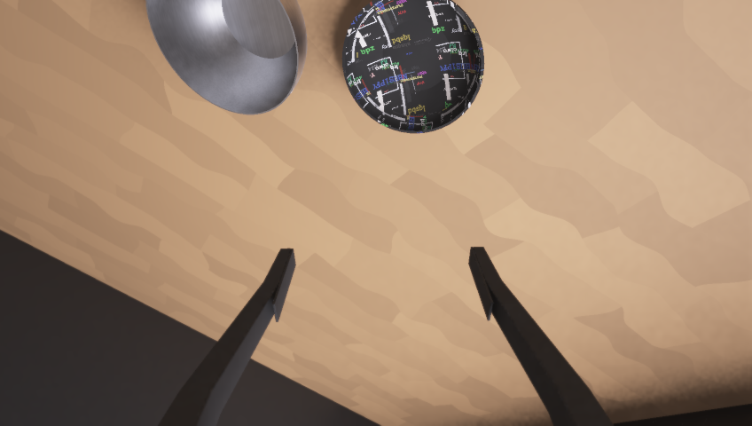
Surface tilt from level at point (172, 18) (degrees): 75
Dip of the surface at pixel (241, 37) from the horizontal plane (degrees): 1
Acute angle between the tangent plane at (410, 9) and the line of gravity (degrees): 59
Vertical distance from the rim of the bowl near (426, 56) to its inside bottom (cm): 2.6
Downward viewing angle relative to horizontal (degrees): 45
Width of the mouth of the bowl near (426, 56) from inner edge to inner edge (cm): 10.3
